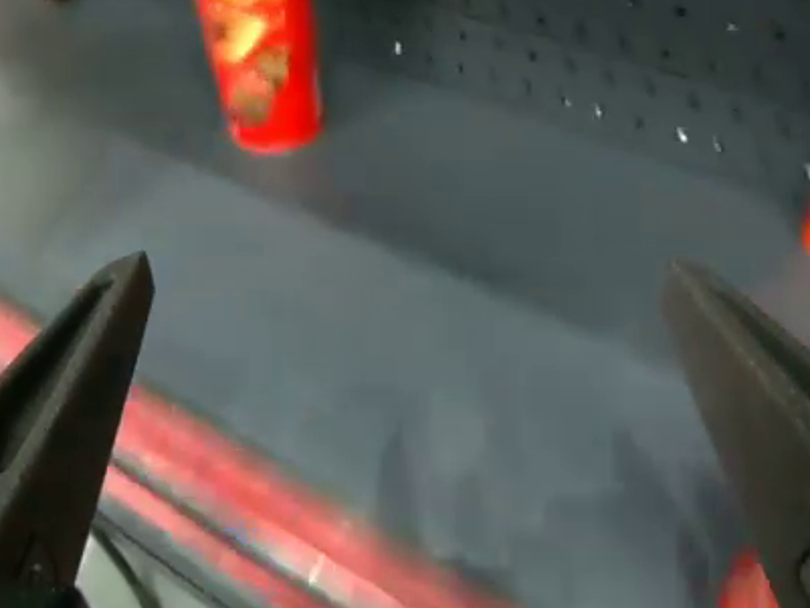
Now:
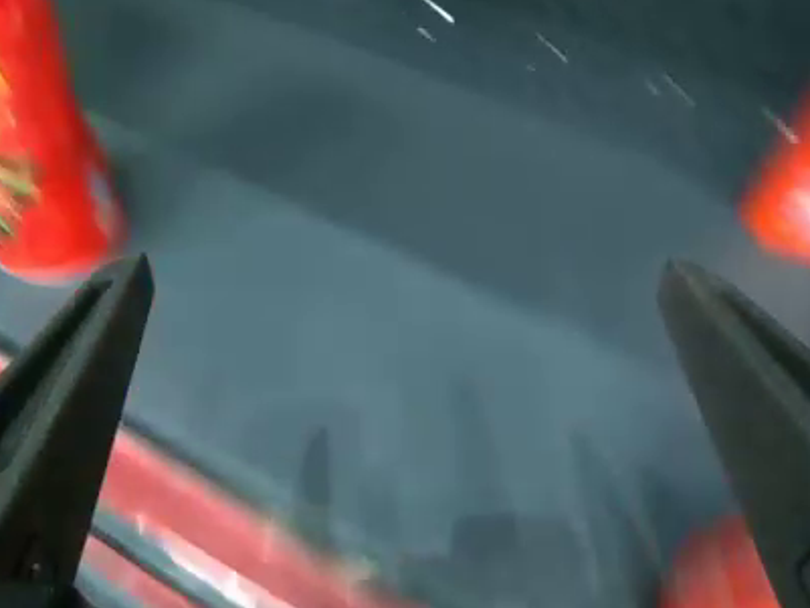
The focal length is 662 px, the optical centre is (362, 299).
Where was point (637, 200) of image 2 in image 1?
[686, 212]
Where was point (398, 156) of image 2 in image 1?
[457, 174]
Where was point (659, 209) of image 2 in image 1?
[708, 219]
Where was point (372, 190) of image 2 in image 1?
[433, 210]
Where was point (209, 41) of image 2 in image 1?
hidden
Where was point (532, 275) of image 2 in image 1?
[583, 291]
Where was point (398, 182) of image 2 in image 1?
[457, 201]
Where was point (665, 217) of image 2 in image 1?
[714, 228]
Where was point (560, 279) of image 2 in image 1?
[610, 294]
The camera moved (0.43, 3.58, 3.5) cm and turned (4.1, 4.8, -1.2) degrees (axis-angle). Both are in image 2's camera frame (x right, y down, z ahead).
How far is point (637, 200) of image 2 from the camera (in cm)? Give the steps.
In image 1: (686, 212)
Lens distortion: small
With the camera's turn undone = (686, 212) rotated by (-4.1, -4.8, 1.2) degrees = (619, 268)
Disparity in y = 268 - 200 = 68 px
Pixels from centre = 268 - 299 = -31 px
Depth = (focal length * move down - pixels from centre * move ahead) / disparity = (662 * 3.58 - (-31) * 3.5) / 68 = (2369.96 - (-108.5)) / 68 = 2478.46 / 68 = 36.4 cm
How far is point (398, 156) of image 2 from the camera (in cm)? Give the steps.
In image 1: (457, 174)
Lens distortion: small
With the camera's turn undone = (457, 174) rotated by (-4.1, -4.8, 1.2) degrees = (402, 225)
Disparity in y = 225 - 156 = 69 px
Pixels from centre = 225 - 299 = -74 px
Depth = (focal length * move down - pixels from centre * move ahead) / disparity = (662 * 3.58 - (-74) * 3.5) / 69 = (2369.96 - (-259)) / 69 = 2628.96 / 69 = 38.1 cm
